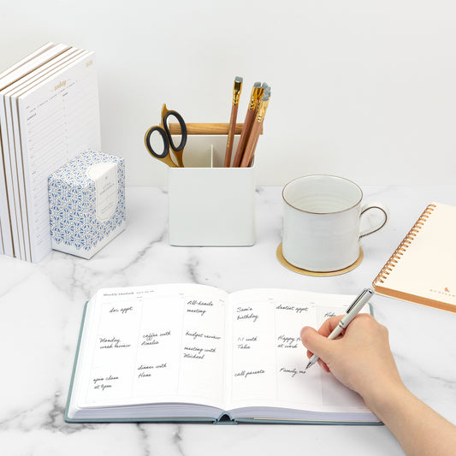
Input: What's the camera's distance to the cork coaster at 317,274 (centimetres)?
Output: 114.4
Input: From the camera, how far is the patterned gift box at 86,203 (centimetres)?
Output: 113.0
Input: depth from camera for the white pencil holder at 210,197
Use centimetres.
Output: 116.0
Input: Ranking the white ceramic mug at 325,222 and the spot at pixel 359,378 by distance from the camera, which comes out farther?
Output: white ceramic mug at 325,222
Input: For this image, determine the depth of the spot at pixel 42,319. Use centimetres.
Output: 107.5
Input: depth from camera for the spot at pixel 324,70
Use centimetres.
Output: 124.7
